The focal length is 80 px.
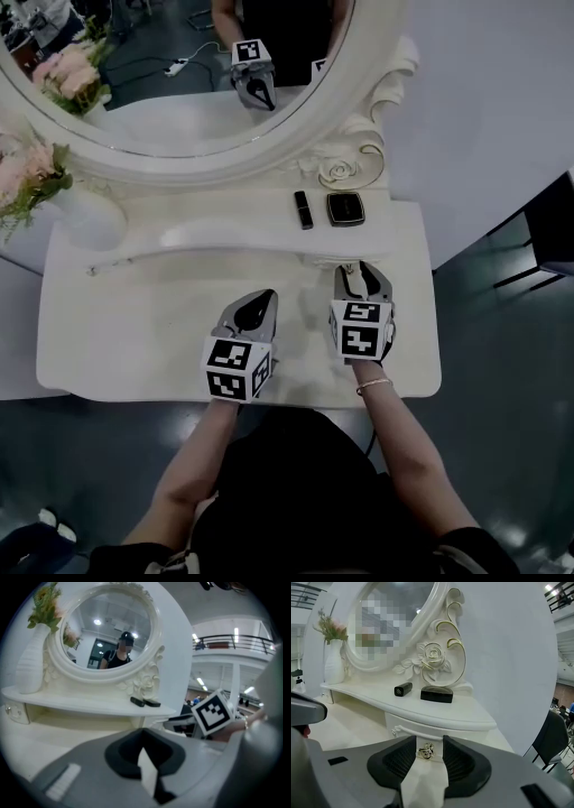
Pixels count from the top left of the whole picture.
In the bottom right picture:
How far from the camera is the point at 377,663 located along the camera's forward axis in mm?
233

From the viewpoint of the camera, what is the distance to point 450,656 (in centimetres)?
19.4

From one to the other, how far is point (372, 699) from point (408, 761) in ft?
0.41

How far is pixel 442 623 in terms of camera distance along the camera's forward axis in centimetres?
17.0

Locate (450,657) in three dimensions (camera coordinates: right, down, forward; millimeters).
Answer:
(47, -95, 194)

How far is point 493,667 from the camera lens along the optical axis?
226 mm

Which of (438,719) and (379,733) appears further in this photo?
(379,733)

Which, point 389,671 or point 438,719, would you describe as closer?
point 438,719

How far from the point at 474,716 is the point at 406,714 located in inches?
4.03

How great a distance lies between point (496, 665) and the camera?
22.2 centimetres

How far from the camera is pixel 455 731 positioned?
0.326ft

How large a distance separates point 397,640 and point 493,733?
397mm

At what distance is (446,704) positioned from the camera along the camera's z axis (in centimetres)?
15.1

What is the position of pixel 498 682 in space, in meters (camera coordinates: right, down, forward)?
(0.225, -0.041, 0.233)

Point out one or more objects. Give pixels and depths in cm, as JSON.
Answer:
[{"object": "brass knob", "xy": [426, 751], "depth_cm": 11.9}]

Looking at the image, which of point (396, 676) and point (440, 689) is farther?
point (396, 676)

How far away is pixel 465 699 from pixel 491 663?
16.7 centimetres

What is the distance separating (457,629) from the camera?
0.17 m
